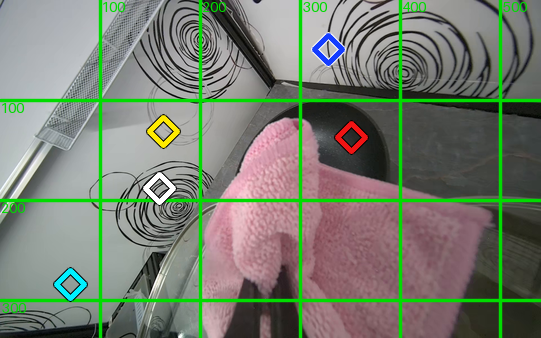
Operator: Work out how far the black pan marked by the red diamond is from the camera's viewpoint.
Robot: 14.1 in
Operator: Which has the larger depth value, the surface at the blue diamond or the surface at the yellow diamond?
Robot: the surface at the yellow diamond
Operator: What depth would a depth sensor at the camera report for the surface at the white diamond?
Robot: 24.6 in
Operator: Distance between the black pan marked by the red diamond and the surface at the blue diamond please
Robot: 9.0 in
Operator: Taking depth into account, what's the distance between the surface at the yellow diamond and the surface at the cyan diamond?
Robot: 20.2 in
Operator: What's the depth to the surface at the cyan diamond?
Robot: 22.3 in
